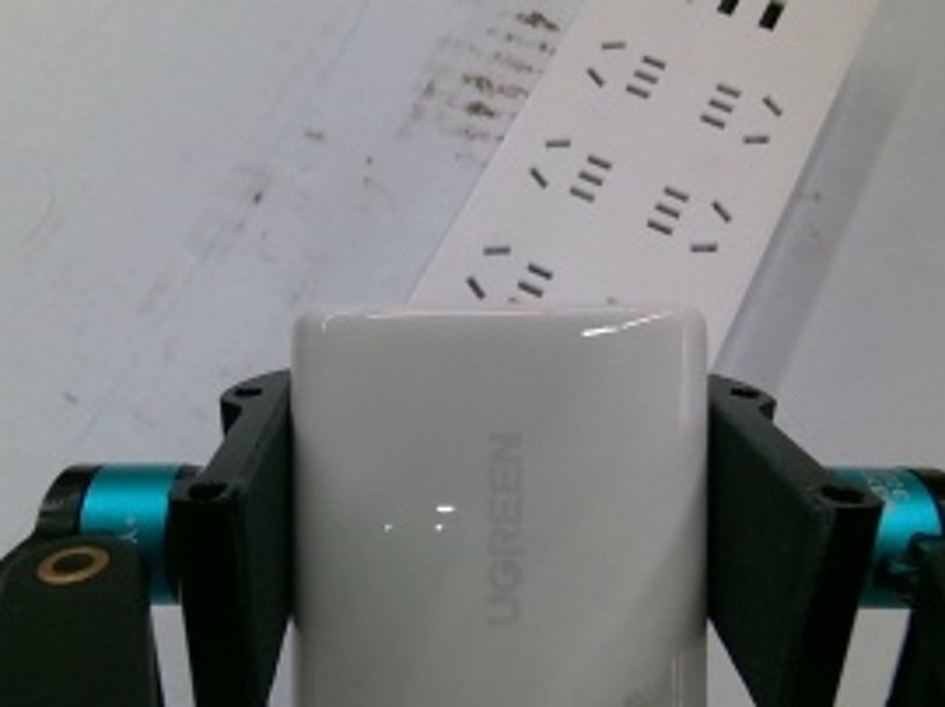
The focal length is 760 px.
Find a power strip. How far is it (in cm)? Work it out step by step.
Pixel: (628, 201)
Edge pixels: (531, 99), (778, 213)
Apparent span = sqrt((778 - 531)^2 + (213 - 99)^2) = 272 px
Real span ≈ 8.4 cm
Depth = focal length * real span / apparent span = 760 * 8.4 / 272 = 23.5 cm
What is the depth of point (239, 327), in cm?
25.6
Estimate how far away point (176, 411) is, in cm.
24.9
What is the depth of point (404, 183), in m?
0.269
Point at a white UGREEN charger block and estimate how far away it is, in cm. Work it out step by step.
Pixel: (505, 428)
Edge pixels: (299, 531), (701, 531)
Apparent span = 701 - 299 = 402 px
Real span ≈ 5.0 cm
Depth = focal length * real span / apparent span = 760 * 5.0 / 402 = 9.5 cm
